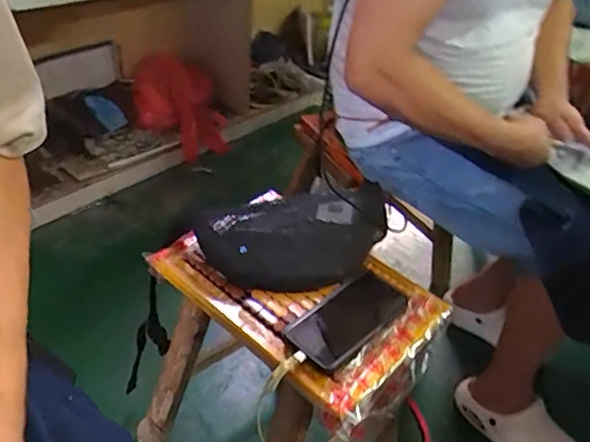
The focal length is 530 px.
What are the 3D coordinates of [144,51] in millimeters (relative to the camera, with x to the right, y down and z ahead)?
(-493, -554, 1733)

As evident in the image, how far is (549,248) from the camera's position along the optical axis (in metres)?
0.853

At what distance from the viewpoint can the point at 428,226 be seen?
1.394 meters

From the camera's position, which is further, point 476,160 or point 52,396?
point 476,160

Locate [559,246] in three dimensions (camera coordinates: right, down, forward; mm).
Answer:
(422, 41, 843)

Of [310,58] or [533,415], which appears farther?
[310,58]

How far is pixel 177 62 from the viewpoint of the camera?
5.756 feet

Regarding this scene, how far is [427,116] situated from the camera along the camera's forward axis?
752 mm

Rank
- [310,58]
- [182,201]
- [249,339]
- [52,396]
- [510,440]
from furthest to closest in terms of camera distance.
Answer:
1. [310,58]
2. [182,201]
3. [510,440]
4. [249,339]
5. [52,396]

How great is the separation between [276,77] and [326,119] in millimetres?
1006

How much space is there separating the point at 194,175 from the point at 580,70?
1.180 m

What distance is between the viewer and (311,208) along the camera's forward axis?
792 mm

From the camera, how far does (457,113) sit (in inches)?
29.55

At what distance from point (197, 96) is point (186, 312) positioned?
111.3cm

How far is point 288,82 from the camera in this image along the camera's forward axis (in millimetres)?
2005

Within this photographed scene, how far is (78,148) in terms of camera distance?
5.202 feet

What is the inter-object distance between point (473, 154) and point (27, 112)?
64.7 cm

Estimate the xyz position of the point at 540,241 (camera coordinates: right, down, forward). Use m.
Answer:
(0.395, 0.034, 0.853)

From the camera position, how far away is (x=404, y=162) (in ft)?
3.126

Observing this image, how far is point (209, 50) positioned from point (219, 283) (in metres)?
1.343

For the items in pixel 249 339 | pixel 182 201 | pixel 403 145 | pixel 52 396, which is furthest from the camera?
pixel 182 201

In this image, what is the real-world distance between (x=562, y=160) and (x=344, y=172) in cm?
40.3

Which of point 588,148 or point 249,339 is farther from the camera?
point 588,148
